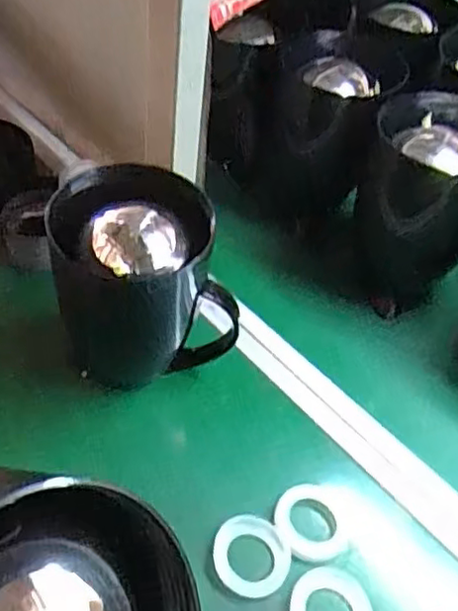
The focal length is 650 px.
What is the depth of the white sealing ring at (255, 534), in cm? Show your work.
Opposite edges: (251, 514), (251, 600)
True size: about 6.6 cm
Size in pixels = 600 - 514 = 86 px
Distance = focal length * true size / size in pixels = 650 * 6.6 / 86 = 49.9 cm
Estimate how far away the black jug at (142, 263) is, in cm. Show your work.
Opposite edges: (89, 168), (146, 386)
True size: about 19.9 cm
Size in pixels = sqrt((146 - 89)^2 + (386 - 168)^2) = 225 px
Distance = focal length * true size / size in pixels = 650 * 19.9 / 225 = 57.5 cm
